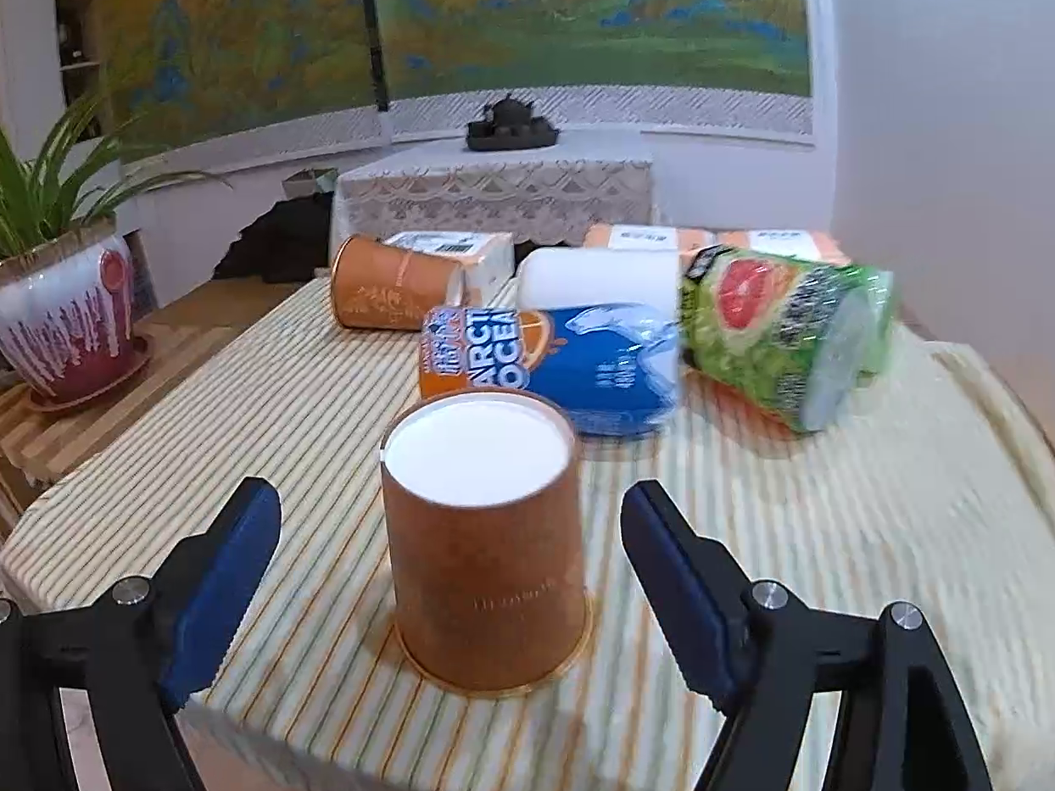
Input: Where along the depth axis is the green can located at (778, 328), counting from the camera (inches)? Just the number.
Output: 8.4
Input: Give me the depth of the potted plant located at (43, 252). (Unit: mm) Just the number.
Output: 316
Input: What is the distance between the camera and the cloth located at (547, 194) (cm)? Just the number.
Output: 104.2
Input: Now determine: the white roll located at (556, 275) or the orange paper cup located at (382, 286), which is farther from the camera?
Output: orange paper cup
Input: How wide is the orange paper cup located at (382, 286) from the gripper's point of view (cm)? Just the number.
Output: 6.0
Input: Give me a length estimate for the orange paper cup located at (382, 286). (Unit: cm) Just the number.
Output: 9.7
